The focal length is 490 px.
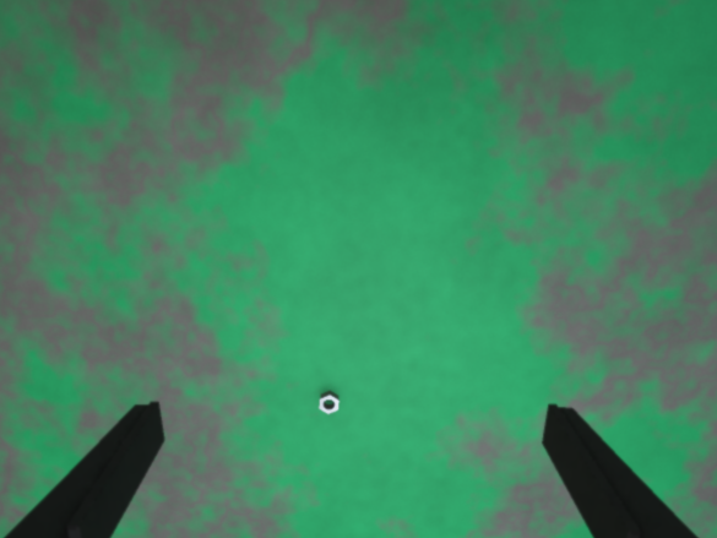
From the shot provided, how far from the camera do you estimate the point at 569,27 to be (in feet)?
0.679

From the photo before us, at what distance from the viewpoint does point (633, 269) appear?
240 millimetres

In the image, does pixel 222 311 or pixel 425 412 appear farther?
pixel 425 412

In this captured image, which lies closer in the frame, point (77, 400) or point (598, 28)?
point (598, 28)

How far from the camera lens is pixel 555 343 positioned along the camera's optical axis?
25.1cm

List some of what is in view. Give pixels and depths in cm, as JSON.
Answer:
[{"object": "nut", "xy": [329, 407], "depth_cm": 25.6}]

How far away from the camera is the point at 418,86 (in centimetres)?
21.2

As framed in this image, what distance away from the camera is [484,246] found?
0.234 metres

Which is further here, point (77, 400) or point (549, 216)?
point (77, 400)

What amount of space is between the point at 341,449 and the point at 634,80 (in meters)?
0.226

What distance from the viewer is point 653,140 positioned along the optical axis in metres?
0.222

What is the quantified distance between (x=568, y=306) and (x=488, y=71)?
0.388ft

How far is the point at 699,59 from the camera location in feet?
0.695

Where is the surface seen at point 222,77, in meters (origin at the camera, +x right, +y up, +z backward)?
(-0.058, 0.081, -0.209)

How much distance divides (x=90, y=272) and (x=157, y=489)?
5.10 inches

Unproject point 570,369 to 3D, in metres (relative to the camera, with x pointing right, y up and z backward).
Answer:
(0.110, -0.052, -0.255)

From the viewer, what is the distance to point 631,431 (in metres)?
0.268

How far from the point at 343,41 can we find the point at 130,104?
0.095m
